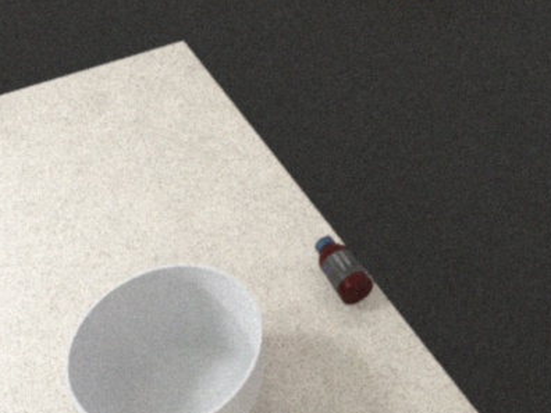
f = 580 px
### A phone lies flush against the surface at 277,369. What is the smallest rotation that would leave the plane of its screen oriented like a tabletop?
approx. 0°

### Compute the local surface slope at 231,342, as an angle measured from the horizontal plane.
approx. 68°

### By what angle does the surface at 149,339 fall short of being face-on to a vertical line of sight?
approx. 71°

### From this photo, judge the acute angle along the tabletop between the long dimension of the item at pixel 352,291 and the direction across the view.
approx. 66°

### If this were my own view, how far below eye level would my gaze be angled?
approx. 45°

